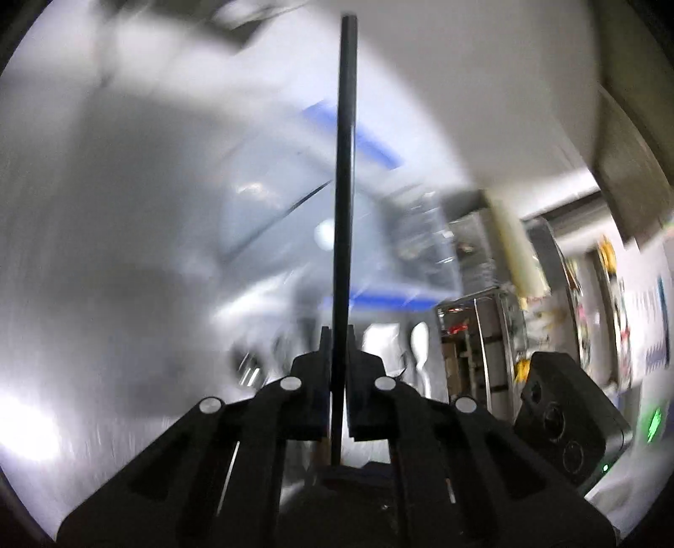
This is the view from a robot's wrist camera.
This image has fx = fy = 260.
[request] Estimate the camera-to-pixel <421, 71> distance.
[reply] 0.303 meters
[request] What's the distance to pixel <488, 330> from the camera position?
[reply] 1.962 meters
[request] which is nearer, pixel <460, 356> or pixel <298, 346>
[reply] pixel <298, 346>
